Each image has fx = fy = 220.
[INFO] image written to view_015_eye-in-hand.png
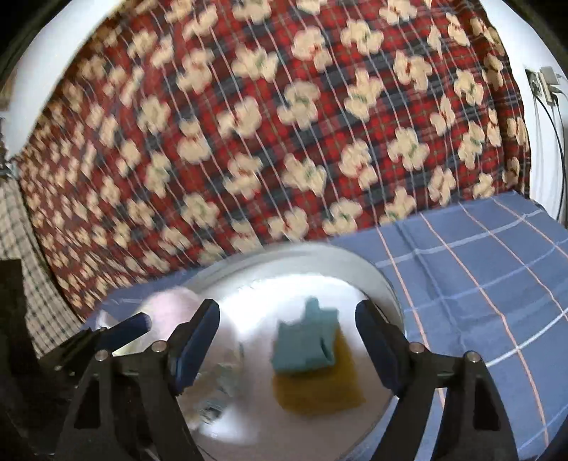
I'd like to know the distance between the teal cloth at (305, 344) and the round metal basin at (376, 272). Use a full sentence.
The actual distance between the teal cloth at (305, 344) and the round metal basin at (376, 272) is close to 8.5 centimetres.
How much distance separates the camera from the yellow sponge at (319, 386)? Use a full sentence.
The estimated depth of the yellow sponge at (319, 386) from the camera is 12.0 centimetres.
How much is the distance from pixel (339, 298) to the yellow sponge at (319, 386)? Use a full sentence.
The direct distance between pixel (339, 298) and the yellow sponge at (319, 386) works out to 13.0 centimetres.
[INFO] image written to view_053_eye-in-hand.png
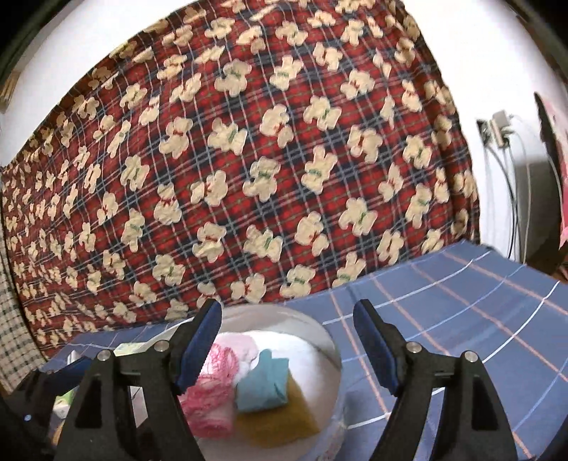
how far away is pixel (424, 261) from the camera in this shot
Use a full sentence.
The distance from the camera to pixel (424, 261) is 39.0 centimetres.
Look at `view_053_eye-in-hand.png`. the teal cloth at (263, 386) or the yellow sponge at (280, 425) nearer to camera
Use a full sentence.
Between the teal cloth at (263, 386) and the yellow sponge at (280, 425), the lens is nearest to the yellow sponge.
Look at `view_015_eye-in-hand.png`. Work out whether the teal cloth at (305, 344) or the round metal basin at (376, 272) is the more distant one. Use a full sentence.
Comparing the teal cloth at (305, 344) with the round metal basin at (376, 272), the object at greater depth is the round metal basin.
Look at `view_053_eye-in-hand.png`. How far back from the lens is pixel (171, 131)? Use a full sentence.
The distance from the camera to pixel (171, 131) is 32.2 centimetres.
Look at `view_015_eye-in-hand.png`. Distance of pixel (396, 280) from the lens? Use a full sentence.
The estimated depth of pixel (396, 280) from the camera is 24.5 centimetres.
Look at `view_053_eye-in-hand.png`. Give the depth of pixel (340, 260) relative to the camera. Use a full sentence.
The distance between the lens and pixel (340, 260) is 41.9 centimetres.
